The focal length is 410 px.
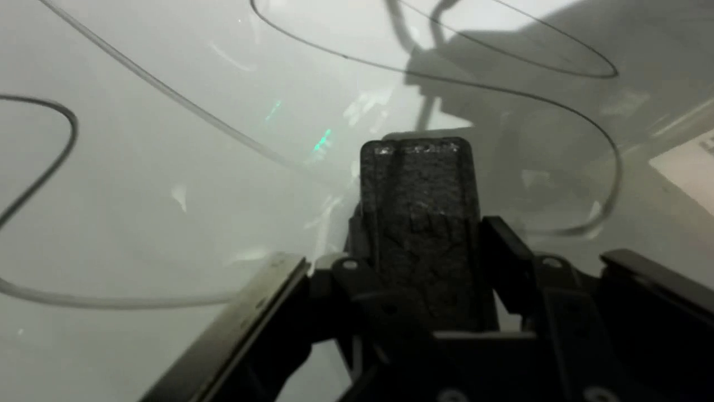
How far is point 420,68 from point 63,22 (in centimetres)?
20.3

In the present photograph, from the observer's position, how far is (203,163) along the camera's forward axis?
0.205 meters

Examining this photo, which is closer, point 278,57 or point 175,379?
point 175,379

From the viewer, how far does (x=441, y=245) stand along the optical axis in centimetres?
15.6

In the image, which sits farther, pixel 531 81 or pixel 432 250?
pixel 531 81

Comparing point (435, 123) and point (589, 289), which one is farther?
point (435, 123)

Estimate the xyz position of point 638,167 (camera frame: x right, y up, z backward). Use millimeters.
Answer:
(174, 21, -256)

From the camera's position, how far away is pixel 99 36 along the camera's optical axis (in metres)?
0.224

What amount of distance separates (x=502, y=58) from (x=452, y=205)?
0.160 meters

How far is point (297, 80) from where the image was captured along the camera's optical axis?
238 mm

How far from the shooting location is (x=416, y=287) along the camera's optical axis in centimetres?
15.0

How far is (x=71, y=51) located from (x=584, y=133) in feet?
0.982

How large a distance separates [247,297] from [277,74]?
16.4 cm

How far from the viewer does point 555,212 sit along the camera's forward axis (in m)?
0.231

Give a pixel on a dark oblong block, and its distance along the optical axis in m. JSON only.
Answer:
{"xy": [418, 185], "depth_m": 0.168}

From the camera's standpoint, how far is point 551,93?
0.271 m

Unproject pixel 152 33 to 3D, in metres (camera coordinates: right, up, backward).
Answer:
(-0.115, 0.094, -0.231)

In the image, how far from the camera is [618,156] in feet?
0.843
